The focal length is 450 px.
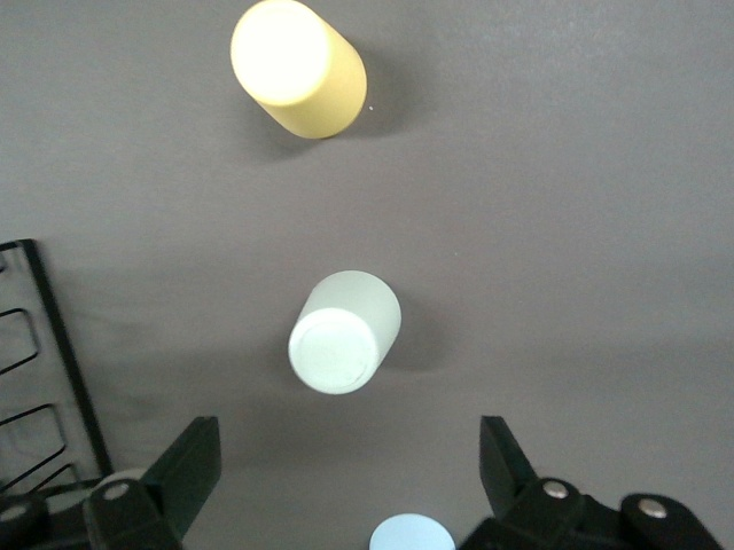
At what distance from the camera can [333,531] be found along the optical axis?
39.6 centimetres

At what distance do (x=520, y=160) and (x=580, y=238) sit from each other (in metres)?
0.074

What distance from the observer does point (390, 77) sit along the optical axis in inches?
12.56

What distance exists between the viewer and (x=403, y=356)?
0.358 m

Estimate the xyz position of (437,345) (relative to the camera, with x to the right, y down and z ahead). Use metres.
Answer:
(0.054, 0.055, 0.354)

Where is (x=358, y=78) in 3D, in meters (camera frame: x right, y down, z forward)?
(-0.008, -0.135, 0.301)

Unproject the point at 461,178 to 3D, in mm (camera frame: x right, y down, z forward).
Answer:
(68, -73, 328)

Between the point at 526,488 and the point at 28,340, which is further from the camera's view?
the point at 28,340

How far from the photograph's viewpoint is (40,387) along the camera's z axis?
39.4cm

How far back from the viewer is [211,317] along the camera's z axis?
36.8 centimetres

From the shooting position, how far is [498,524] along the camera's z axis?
87 mm

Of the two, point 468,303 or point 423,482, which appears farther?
point 423,482

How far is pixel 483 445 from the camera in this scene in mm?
144

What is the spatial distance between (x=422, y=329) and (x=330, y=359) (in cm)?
10.5

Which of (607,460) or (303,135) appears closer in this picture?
(303,135)

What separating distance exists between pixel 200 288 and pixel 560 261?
0.934 ft

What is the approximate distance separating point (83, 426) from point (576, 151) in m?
0.473

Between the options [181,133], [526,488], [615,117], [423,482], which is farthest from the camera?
[423,482]

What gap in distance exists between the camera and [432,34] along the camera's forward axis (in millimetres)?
311

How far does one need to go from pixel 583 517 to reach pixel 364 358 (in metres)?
0.180

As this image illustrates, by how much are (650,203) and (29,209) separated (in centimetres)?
48.8

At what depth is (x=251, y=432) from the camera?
1.262 ft

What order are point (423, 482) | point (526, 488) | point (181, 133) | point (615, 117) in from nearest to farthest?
point (526, 488), point (615, 117), point (181, 133), point (423, 482)
